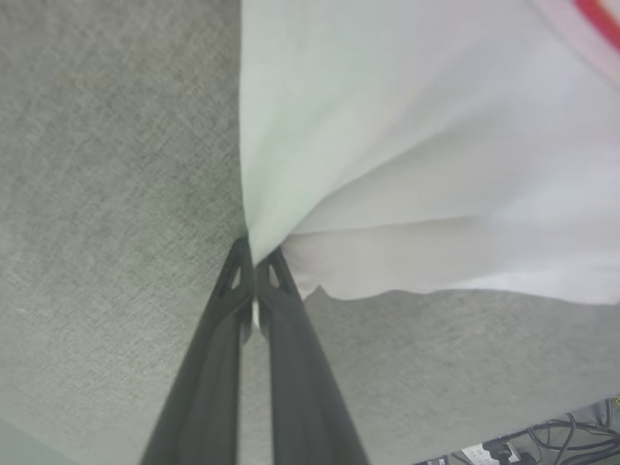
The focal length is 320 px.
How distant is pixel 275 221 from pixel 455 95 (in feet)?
0.177

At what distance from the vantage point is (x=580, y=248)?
9.5 centimetres

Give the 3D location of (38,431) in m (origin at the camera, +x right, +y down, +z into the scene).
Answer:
(-0.188, 0.140, 0.195)

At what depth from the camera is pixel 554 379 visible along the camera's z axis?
0.428 ft

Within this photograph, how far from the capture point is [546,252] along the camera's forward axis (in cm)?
9.6

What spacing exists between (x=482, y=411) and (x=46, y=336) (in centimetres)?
19.7

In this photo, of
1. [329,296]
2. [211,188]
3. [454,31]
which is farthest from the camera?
[329,296]

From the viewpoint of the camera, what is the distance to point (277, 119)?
0.258 feet

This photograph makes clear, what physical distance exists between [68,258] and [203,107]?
80 millimetres

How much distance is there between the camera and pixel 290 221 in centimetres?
9.1

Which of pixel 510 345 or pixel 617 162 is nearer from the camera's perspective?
pixel 617 162

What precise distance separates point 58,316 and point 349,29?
0.499 feet

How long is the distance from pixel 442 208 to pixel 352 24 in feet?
0.170

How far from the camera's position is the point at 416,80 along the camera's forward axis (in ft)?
0.238

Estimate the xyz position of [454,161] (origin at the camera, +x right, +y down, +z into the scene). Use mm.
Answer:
(36, -18, 83)

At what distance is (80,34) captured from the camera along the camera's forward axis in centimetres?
7.0

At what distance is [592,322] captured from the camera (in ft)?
0.369

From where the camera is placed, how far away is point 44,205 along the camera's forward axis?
0.095 metres

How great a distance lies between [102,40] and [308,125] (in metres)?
0.056

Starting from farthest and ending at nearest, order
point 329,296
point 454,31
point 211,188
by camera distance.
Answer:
point 329,296 > point 211,188 > point 454,31

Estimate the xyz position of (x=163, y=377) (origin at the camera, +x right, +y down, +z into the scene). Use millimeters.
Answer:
(-67, 67, 139)

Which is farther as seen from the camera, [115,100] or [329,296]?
[329,296]

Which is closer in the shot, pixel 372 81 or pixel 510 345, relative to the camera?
pixel 372 81
